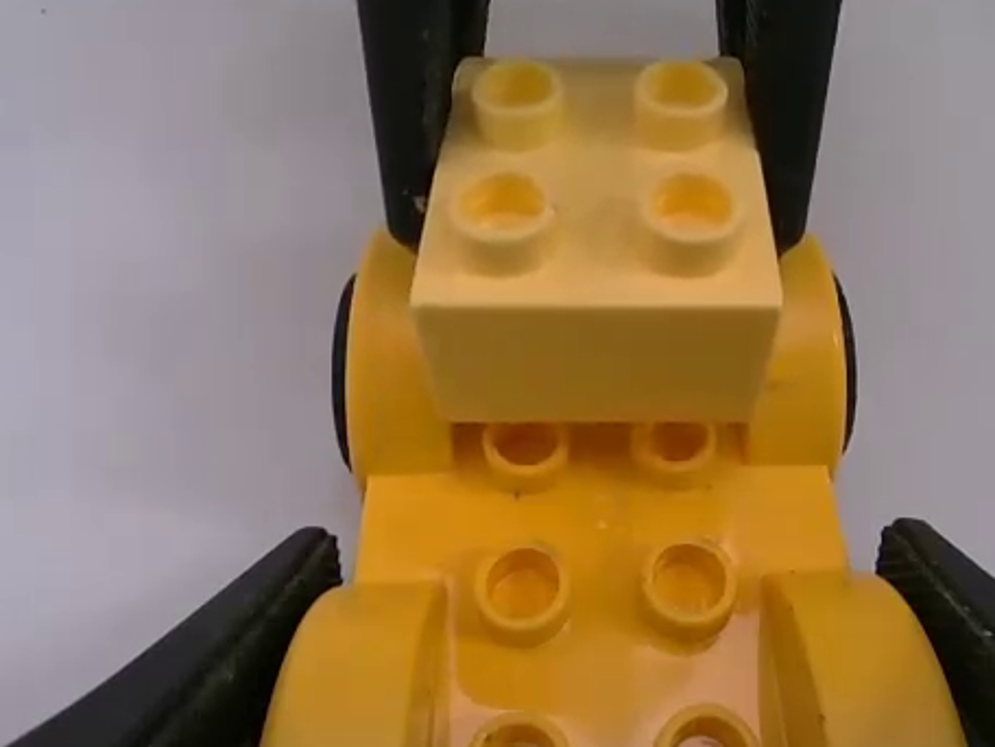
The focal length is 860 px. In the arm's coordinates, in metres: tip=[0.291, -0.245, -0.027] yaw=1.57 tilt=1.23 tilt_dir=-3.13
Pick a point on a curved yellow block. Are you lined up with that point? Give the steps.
Curved yellow block: at (858, 697)
Going straight down, the gripper lands at: (616, 573)
Offset right in the image ≈ 0.020 m
Offset up in the image ≈ -0.019 m
Image right, in the arm's axes = (cos(yaw), sin(yaw)) = (cos(1.57), sin(1.57)) = (0.001, 1.000)
Image up, in the arm's axes = (-sin(yaw), cos(yaw)) = (-1.000, 0.001)
Move = offset right * image right + offset up * image up = 0.020 * (0.001, 1.000) + (-0.019) * (-1.000, 0.001) = (0.019, 0.020) m
Goal = tip + move = (0.291, -0.245) + (0.019, 0.020) = (0.310, -0.225) m
Length of the move = sqrt(0.019^2 + 0.020^2) = 0.028 m
Lined up (within 0.02 m)? 0.028 >= 0.02, so no
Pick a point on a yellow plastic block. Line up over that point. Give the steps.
Yellow plastic block: at (596, 276)
Going straight down, the gripper lands at: (616, 573)
Offset right in the image ≈ -0.001 m
Offset up in the image ≈ 0.012 m
Image right, in the arm's axes = (cos(yaw), sin(yaw)) = (cos(1.57), sin(1.57)) = (0.001, 1.000)
Image up, in the arm's axes = (-sin(yaw), cos(yaw)) = (-1.000, 0.001)
Move = offset right * image right + offset up * image up = -0.001 * (0.001, 1.000) + 0.012 * (-1.000, 0.001) = (-0.012, -0.001) m
Goal = tip + move = (0.291, -0.245) + (-0.012, -0.001) = (0.279, -0.246) m
Length of the move = sqrt((-0.012)^2 + (-0.001)^2) = 0.012 m
Lined up already (within 0.02 m)? 0.012 < 0.02, so yes
